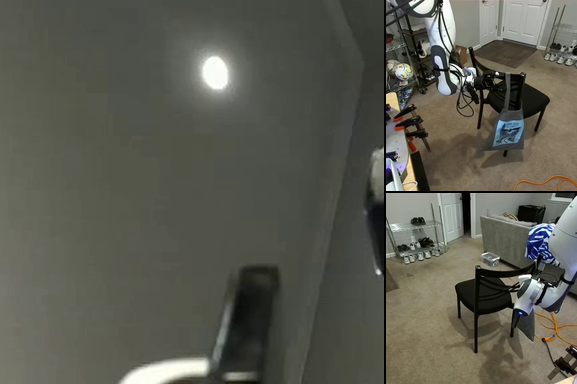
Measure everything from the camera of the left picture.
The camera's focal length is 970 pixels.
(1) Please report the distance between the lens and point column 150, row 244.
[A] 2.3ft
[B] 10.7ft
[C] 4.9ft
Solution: [B] 10.7ft
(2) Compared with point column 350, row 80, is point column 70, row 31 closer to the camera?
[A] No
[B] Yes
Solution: [B] Yes
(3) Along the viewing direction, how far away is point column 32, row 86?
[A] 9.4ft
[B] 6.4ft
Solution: [A] 9.4ft
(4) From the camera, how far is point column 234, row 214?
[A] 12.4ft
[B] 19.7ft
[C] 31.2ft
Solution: [A] 12.4ft
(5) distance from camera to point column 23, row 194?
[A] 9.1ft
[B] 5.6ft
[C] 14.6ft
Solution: [A] 9.1ft
